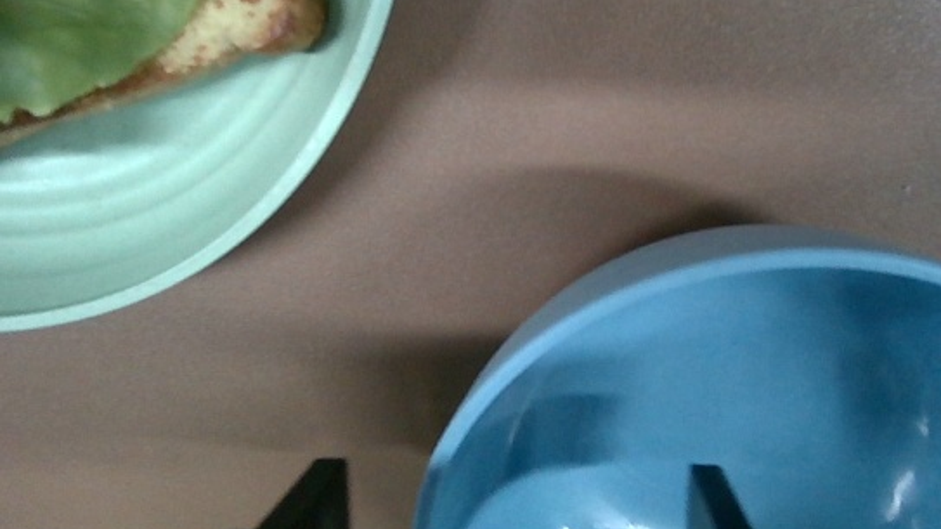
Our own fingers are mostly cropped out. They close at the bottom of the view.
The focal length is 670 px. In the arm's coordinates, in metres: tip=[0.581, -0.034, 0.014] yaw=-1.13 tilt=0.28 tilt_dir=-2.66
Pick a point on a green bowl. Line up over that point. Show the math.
Green bowl: at (122, 202)
Where the gripper would land: (517, 507)
Offset right in the picture: about -0.085 m
Offset up in the picture: about 0.076 m
Picture right, in the arm's axes = (cos(yaw), sin(yaw)) = (cos(-1.13), sin(-1.13)) = (0.427, -0.904)
Picture up, in the arm's axes = (-sin(yaw), cos(yaw)) = (0.904, 0.427)
Move = offset right * picture right + offset up * picture up = -0.085 * (0.427, -0.904) + 0.076 * (0.904, 0.427) = (0.032, 0.109) m
Goal = tip + move = (0.581, -0.034) + (0.032, 0.109) = (0.613, 0.075) m
Length of the move = sqrt(0.032^2 + 0.109^2) = 0.114 m
Already lined up (within 0.02 m)? 0.114 >= 0.02, so no
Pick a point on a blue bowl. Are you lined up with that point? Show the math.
Blue bowl: at (903, 424)
Where the gripper would land: (517, 507)
Offset right in the picture: about 0.093 m
Offset up in the picture: about 0.020 m
Picture right, in the arm's axes = (cos(yaw), sin(yaw)) = (cos(-1.13), sin(-1.13)) = (0.427, -0.904)
Picture up, in the arm's axes = (-sin(yaw), cos(yaw)) = (0.904, 0.427)
Move = offset right * picture right + offset up * picture up = 0.093 * (0.427, -0.904) + 0.020 * (0.904, 0.427) = (0.058, -0.076) m
Goal = tip + move = (0.581, -0.034) + (0.058, -0.076) = (0.639, -0.110) m
Length of the move = sqrt(0.058^2 + (-0.076)^2) = 0.096 m
Lined up (within 0.02 m)? 0.096 >= 0.02, so no
